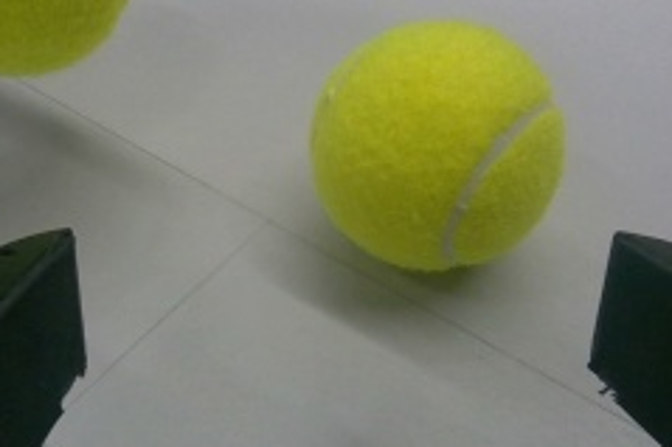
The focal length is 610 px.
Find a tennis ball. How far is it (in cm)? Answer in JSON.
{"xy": [437, 136], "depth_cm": 13.7}
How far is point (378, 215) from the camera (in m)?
0.150
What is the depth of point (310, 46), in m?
0.266
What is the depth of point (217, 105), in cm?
24.3
